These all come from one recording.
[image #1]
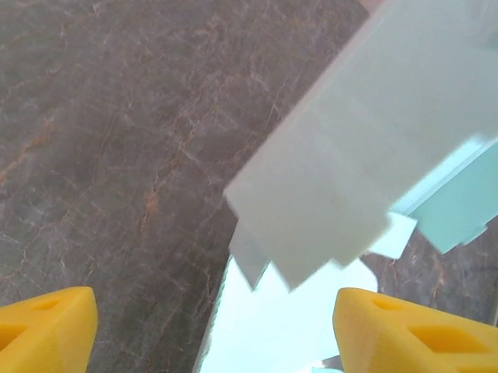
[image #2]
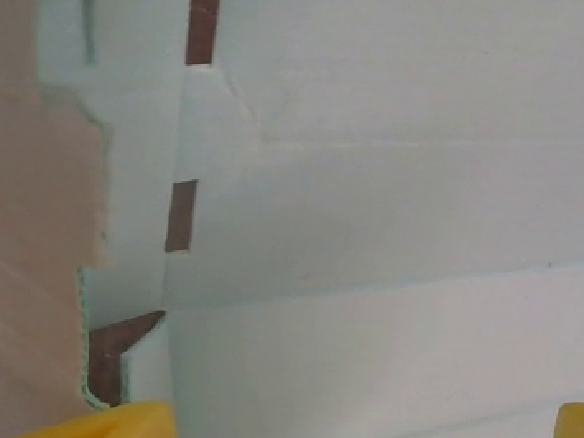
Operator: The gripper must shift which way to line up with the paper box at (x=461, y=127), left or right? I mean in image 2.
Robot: It's right for the paper box at (x=461, y=127).
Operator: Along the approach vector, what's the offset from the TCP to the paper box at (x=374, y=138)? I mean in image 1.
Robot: That'd be 1.5 cm.
